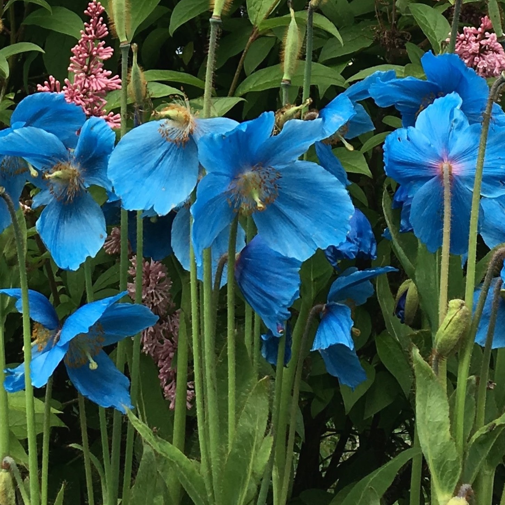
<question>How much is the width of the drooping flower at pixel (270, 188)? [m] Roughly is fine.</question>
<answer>That'd be about 0.10 m.</answer>
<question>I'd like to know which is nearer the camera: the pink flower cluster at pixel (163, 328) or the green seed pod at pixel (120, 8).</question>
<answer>The green seed pod is nearer the lens.</answer>
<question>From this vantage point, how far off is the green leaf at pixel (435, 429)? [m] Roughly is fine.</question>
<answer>The green leaf at pixel (435, 429) sits about 0.72 m away.</answer>
